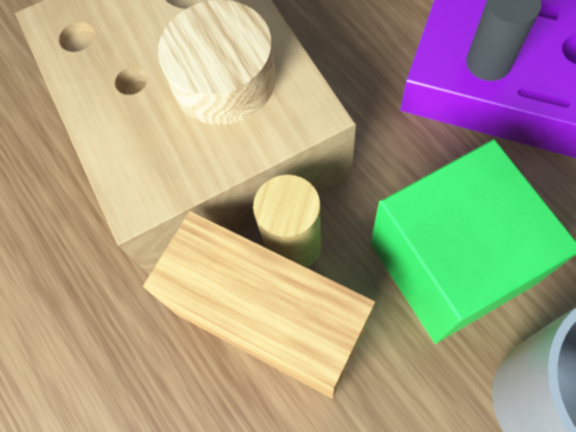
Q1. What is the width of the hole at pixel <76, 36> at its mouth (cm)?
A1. 1.9 centimetres

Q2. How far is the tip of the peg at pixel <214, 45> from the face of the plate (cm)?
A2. 2.6 centimetres

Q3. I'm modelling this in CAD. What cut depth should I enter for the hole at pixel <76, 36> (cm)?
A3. 0.7 centimetres

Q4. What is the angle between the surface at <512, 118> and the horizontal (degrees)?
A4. 90 deg

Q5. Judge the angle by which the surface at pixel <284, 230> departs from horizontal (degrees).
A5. 1 deg

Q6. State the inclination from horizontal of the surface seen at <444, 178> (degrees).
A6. 0 deg

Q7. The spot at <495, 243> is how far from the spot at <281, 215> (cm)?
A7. 9.1 centimetres

